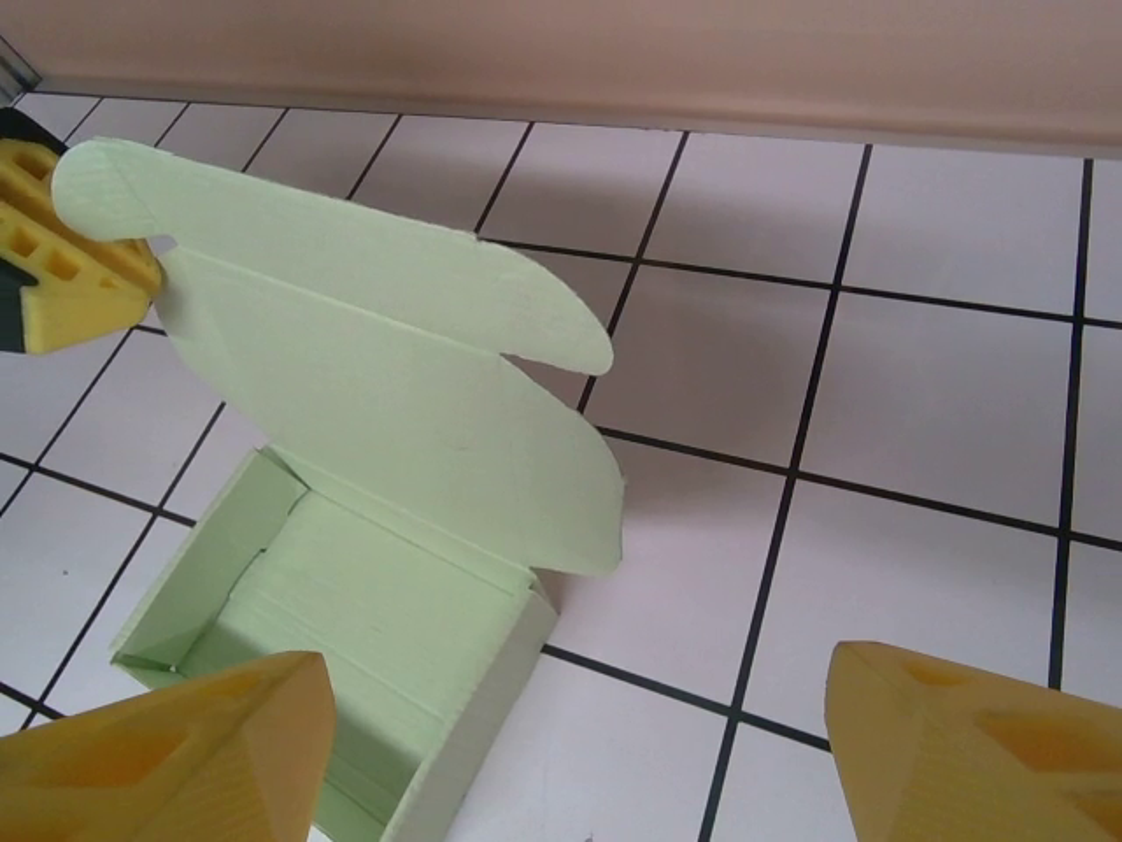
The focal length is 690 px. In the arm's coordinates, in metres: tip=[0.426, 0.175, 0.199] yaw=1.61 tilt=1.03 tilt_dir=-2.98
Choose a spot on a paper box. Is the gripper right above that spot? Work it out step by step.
Paper box: at (379, 542)
Where the gripper would land: (678, 790)
Offset right in the picture ≈ -0.127 m
Offset up in the picture ≈ 0.105 m
Picture right, in the arm's axes = (cos(yaw), sin(yaw)) = (cos(1.61), sin(1.61)) = (-0.039, 0.999)
Picture up, in the arm's axes = (-sin(yaw), cos(yaw)) = (-0.999, -0.039)
Move = offset right * picture right + offset up * picture up = -0.127 * (-0.039, 0.999) + 0.105 * (-0.999, -0.039) = (-0.100, -0.131) m
Goal = tip + move = (0.426, 0.175) + (-0.100, -0.131) = (0.326, 0.044) m
Length of the move = sqrt((-0.100)^2 + (-0.131)^2) = 0.165 m
Lined up (within 0.02 m)? 0.165 >= 0.02, so no
